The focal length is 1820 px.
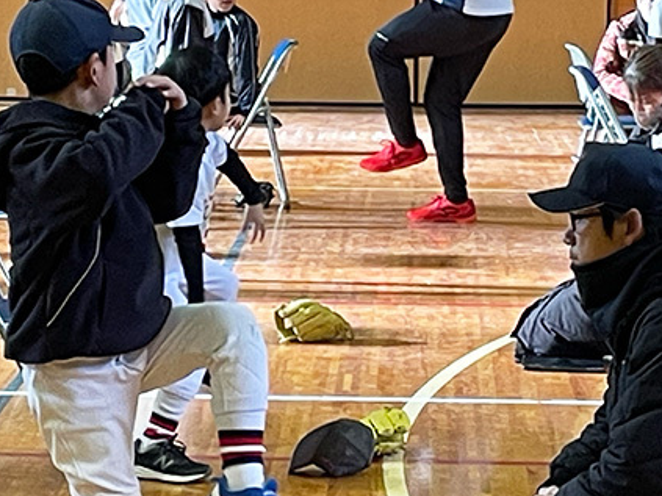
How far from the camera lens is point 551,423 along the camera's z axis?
572cm

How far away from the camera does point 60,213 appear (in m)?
3.32

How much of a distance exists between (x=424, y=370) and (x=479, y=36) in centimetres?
283

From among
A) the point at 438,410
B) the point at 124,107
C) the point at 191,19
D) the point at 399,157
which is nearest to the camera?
the point at 124,107

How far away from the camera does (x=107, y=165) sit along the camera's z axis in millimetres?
3263

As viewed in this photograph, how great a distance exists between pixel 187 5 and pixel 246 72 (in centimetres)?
100

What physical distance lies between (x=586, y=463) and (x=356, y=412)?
7.06 feet

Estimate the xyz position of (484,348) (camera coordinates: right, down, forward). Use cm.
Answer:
(56, 37, 666)

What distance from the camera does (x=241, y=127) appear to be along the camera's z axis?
9142 mm

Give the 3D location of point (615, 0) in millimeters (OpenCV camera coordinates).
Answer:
(2092, -1816, 13350)

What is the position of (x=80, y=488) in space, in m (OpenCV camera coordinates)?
(-0.47, 0.46, 3.44)

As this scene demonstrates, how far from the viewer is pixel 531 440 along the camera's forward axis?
5.53 meters

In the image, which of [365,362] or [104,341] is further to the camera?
[365,362]

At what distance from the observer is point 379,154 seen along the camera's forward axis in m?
9.85

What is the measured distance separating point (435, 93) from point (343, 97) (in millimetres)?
4812

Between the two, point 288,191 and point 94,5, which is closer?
point 94,5

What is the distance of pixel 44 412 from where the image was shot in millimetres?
3444

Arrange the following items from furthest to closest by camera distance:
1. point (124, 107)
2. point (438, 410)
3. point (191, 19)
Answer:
point (191, 19) → point (438, 410) → point (124, 107)

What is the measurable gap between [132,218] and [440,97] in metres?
5.40

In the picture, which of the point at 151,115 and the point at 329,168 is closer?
the point at 151,115

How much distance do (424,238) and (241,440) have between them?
534 centimetres

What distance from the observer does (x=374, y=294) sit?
295 inches

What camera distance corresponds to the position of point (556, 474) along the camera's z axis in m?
3.73
